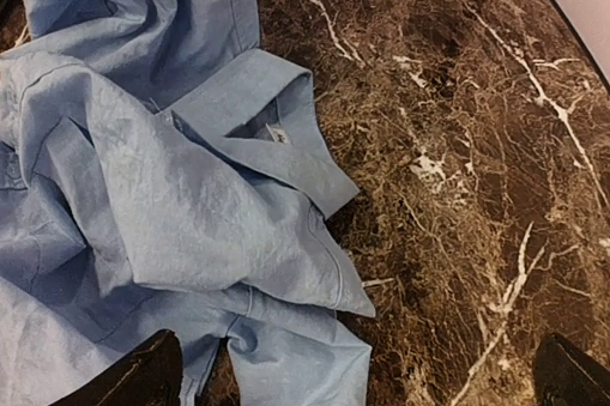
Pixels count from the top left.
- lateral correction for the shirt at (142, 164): Left: 101 mm
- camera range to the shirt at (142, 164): 173 mm
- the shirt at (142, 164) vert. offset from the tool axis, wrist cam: Up: 8 mm
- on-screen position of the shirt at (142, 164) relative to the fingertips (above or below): Above
